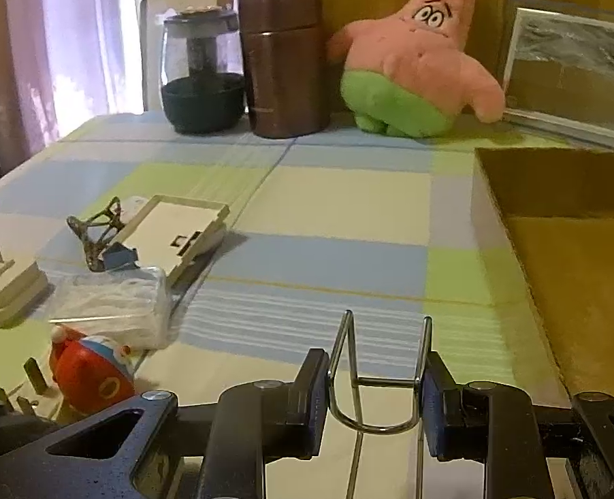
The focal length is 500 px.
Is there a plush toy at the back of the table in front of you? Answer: Yes, a pink and green plush toy is sitting at the back of the table.
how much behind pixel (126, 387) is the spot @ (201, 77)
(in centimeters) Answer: 39.7 centimetres.
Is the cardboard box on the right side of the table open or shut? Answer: The cardboard box is open at the top.
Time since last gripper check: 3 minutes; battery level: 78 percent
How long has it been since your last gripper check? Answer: 3 minutes
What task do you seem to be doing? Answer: I seem to be holding a bent metal wire piece between my gripper's jaws above a table of small items.
